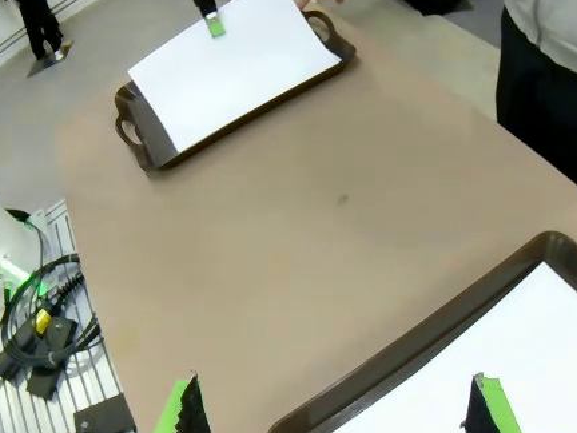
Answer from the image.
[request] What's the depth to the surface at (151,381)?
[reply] ~530 millimeters
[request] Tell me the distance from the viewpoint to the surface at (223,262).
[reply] ~600 millimeters
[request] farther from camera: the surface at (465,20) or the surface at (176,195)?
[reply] The surface at (465,20)
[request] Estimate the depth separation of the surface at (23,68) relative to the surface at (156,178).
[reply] ~2635 millimeters
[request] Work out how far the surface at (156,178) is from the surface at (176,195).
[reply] ~61 millimeters
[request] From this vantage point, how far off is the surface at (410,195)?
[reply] ~581 millimeters
